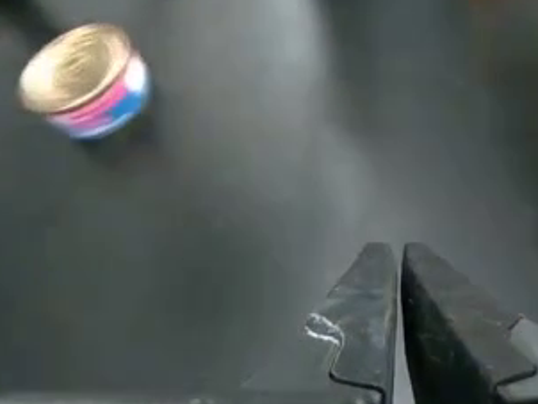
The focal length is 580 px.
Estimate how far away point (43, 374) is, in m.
0.356
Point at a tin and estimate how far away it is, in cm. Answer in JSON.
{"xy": [82, 86], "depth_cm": 43.6}
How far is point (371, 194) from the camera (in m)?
0.369
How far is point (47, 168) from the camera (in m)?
0.454
